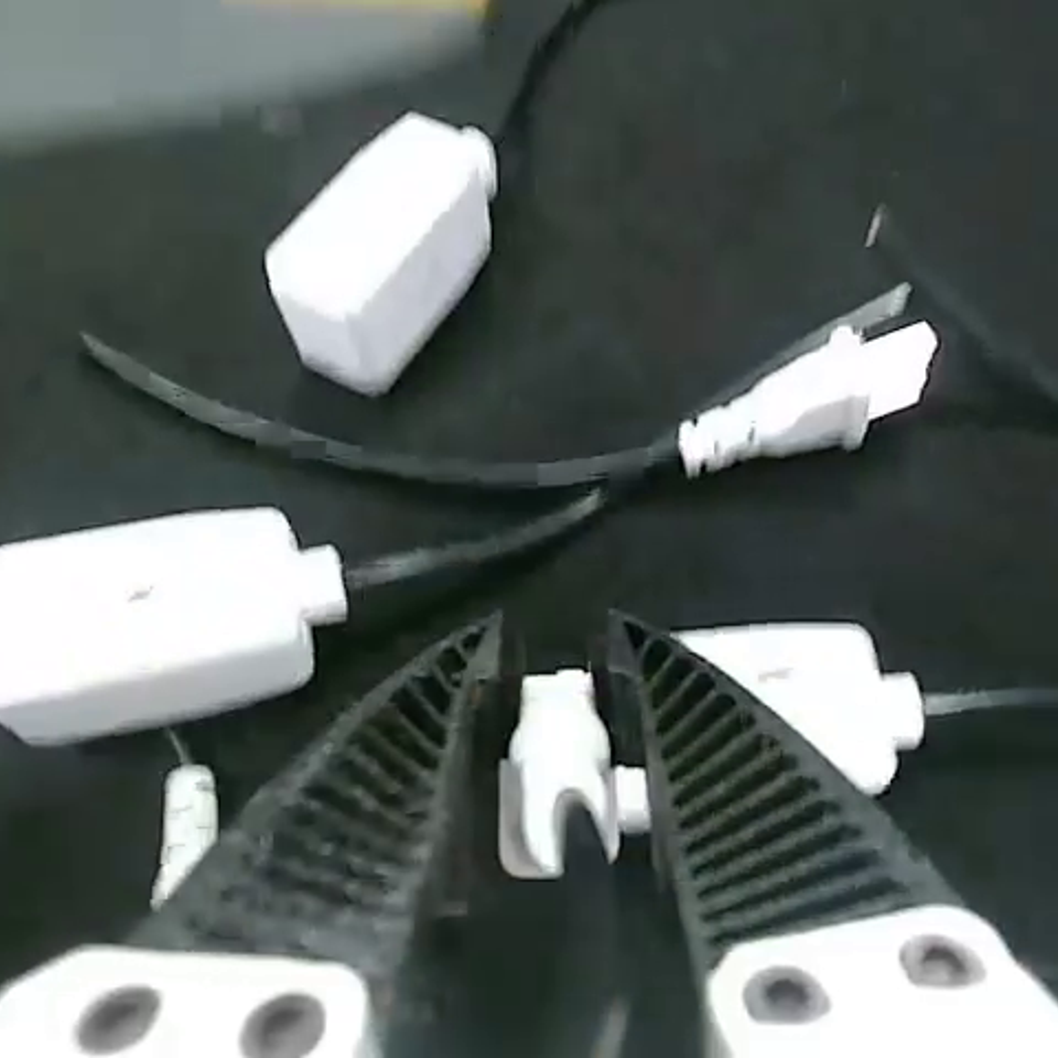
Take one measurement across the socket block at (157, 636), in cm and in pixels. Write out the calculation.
True size ≈ 3.4 cm
Edges: (137, 520), (173, 722)
Size in pixels = sqrt((173 - 137)^2 + (722 - 520)^2) = 205 px
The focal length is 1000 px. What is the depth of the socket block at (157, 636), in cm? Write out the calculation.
Distance from the camera = focal length * true size / size in pixels = 1000 * 3.4 / 205 = 16.6 cm
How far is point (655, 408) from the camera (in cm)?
20.8
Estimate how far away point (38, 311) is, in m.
0.210
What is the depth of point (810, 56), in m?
0.251
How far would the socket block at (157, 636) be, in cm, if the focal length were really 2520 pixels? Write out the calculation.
Distance from the camera = focal length * true size / size in pixels = 2520 * 3.4 / 205 = 41.8 cm
